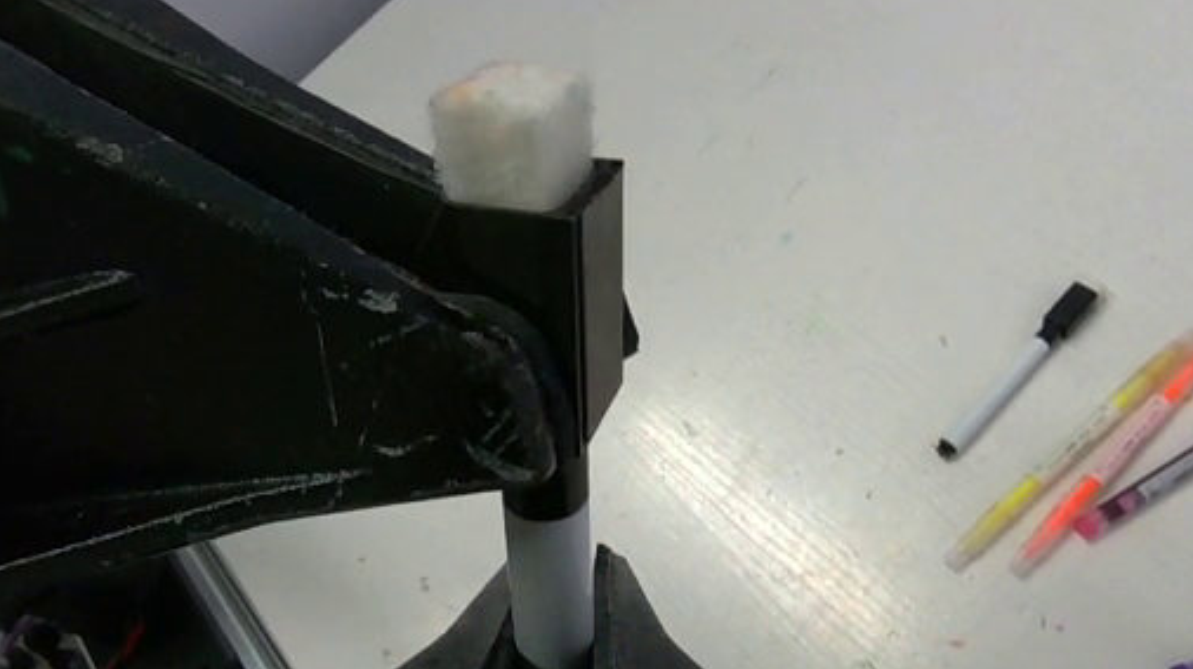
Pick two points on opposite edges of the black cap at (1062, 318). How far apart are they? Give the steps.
True size: about 3.3 cm
Edges: (1043, 340), (1090, 287)
Size in pixels = sqrt((1090 - 1043)^2 + (340 - 287)^2) = 71 px
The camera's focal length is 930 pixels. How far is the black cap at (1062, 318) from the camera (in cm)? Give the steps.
Depth = focal length * true size / size in pixels = 930 * 3.3 / 71 = 43.2 cm
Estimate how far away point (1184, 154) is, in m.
0.450
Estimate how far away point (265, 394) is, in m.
0.081
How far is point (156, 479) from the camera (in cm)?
9.0
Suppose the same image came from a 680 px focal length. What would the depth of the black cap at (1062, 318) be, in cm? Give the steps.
Depth = focal length * true size / size in pixels = 680 * 3.3 / 71 = 31.6 cm
